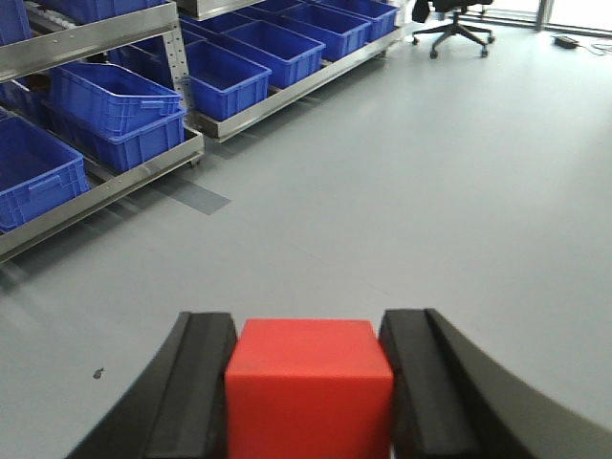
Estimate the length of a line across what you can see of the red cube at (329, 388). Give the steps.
Actual size: about 3.3 cm
Opposite edges: (226, 388), (392, 388)
Apparent size = 392 - 226 = 166 px
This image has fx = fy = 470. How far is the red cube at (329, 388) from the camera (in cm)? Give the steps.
Depth = focal length * actual size / apparent size = 470 * 3.3 / 166 = 9.3 cm
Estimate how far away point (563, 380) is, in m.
1.273
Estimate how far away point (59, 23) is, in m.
1.605
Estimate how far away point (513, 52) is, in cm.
341.3
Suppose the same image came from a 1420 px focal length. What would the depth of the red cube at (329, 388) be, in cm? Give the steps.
Depth = focal length * actual size / apparent size = 1420 * 3.3 / 166 = 28.2 cm
